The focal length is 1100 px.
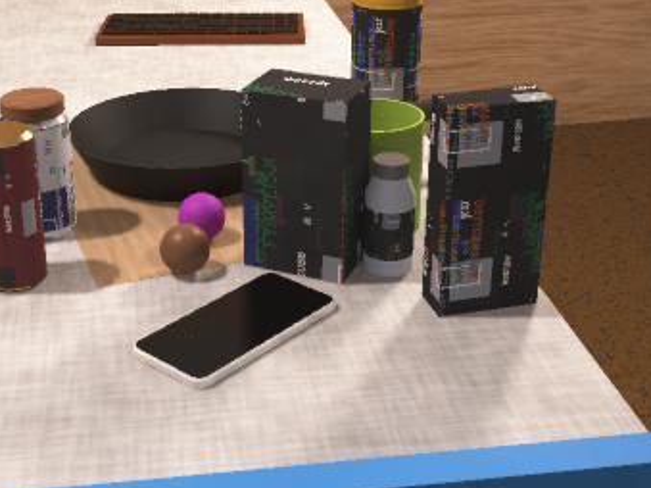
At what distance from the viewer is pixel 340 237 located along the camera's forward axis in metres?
0.90

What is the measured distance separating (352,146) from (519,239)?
14.9cm

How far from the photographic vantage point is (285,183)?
0.90 metres

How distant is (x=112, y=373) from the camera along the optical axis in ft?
2.60

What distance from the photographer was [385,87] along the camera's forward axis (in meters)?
1.18

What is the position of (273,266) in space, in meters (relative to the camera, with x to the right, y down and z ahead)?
(-0.044, 0.019, 0.933)

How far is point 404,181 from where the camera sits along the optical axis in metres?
0.90

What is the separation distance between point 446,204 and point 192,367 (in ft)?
0.73

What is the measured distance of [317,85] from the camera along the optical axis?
883mm

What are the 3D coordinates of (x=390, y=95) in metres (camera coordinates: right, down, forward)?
(0.071, -0.161, 1.184)

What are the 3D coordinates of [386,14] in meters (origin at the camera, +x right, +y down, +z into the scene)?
(0.065, -0.241, 1.143)

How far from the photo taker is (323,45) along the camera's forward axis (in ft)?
5.09

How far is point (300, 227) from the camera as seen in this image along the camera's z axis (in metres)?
0.91

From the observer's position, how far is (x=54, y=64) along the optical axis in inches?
57.42

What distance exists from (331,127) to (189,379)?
227 mm
